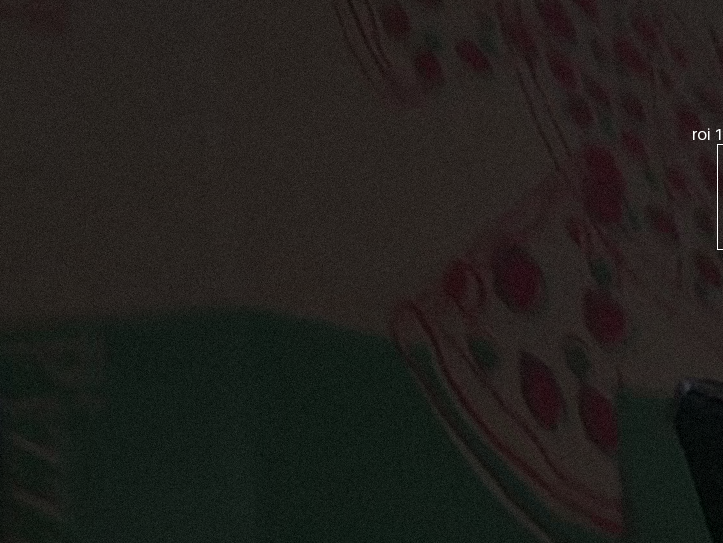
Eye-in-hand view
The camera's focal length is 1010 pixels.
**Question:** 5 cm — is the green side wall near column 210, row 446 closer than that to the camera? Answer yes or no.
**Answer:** No

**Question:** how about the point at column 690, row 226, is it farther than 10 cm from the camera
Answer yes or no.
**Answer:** Yes

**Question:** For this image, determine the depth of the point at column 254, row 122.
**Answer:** Estimated at 13.1 cm.

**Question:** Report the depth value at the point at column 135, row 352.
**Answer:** It's about 11.3 cm away.

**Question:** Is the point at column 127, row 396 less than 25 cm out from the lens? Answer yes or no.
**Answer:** Yes

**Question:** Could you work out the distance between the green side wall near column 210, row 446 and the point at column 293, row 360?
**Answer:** Estimated: 1.6 cm.

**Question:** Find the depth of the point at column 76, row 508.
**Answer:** Its depth is about 10.4 cm.

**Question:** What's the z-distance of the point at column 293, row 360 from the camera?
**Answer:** Maybe 11.9 cm.

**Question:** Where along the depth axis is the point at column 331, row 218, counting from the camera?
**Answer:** 13.4 cm from the camera.

